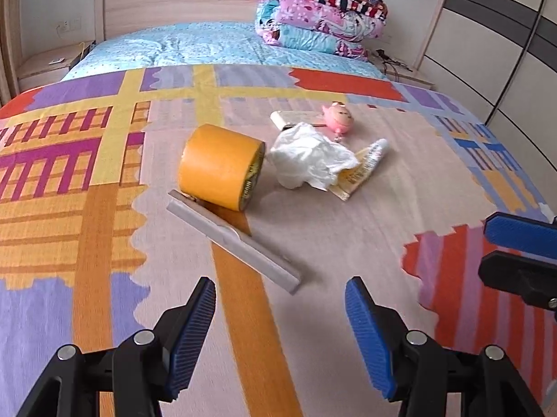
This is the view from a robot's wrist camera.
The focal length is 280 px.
[request] From where the camera stands, is the tape roll or the pink toy closer?
[reply] The tape roll.
[request] 9 cm of clearance, enough for the tissue?
[reply] Yes.
[request] What's the z-distance of the tissue from the camera?
[reply] Approx. 18.5 cm.
